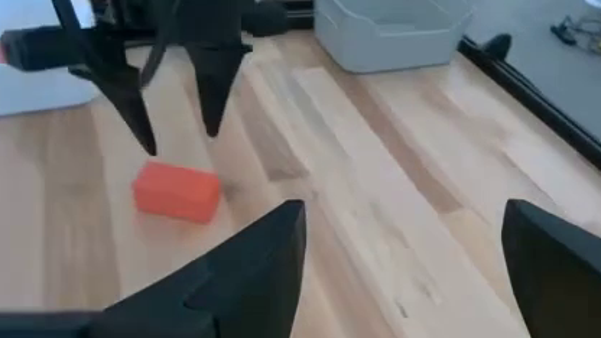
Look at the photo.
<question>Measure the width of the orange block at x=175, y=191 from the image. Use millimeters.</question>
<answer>39 mm</answer>
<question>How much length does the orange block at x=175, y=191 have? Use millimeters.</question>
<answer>65 mm</answer>
